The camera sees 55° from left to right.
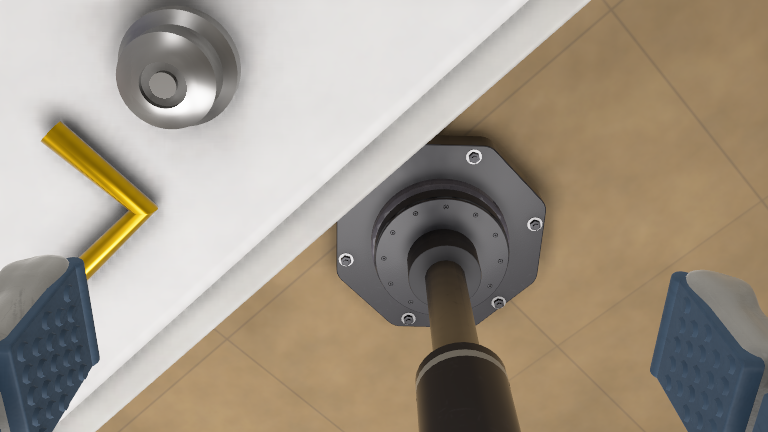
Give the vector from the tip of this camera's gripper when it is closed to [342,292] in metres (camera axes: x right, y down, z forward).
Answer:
(-0.076, 0.124, 1.225)

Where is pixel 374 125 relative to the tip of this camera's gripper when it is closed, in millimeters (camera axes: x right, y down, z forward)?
(-3, -57, 177)

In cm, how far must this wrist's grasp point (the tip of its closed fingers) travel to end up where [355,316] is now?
126.1

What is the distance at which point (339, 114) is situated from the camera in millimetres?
314

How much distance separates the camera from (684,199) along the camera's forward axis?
50.56 inches

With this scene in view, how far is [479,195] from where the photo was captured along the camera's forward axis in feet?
3.95

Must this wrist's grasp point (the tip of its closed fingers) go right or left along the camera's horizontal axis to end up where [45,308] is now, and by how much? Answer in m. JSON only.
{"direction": "left", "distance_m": 0.054}

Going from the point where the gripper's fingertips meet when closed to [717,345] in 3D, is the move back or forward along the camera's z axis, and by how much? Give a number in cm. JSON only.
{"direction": "back", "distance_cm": 2.2}

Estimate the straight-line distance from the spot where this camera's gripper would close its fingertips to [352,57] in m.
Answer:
0.18

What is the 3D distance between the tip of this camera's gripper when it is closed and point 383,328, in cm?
127.5

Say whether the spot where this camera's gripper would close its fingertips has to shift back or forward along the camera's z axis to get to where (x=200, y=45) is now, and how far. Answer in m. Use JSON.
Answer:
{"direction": "forward", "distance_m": 0.139}

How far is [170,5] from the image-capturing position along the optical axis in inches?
11.56

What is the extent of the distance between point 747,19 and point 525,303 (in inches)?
23.82

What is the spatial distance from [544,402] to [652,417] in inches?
8.96

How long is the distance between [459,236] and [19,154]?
0.90 metres

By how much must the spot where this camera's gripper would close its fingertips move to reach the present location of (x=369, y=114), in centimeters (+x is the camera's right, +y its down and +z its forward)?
(-0.5, -6.2, 17.5)

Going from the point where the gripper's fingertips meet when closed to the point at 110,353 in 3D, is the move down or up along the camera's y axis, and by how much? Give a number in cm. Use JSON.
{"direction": "down", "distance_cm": 5.1}

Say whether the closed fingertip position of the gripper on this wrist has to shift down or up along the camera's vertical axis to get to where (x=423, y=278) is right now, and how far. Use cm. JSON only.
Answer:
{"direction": "down", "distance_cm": 8.0}

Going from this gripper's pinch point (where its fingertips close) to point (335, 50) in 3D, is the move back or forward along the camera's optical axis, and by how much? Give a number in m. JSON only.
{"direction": "forward", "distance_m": 0.163}

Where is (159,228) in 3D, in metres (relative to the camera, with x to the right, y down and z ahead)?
(-0.103, 0.006, 0.337)
